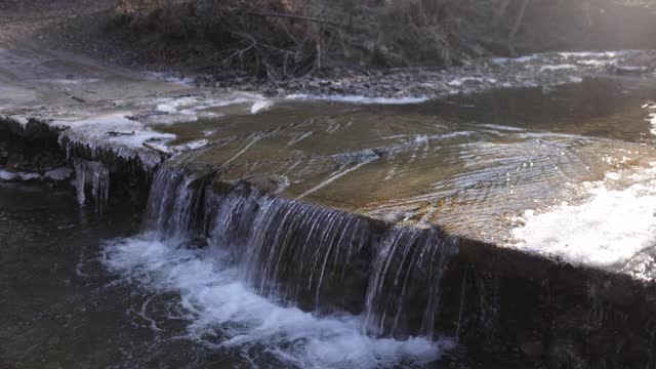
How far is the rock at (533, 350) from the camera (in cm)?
469.9
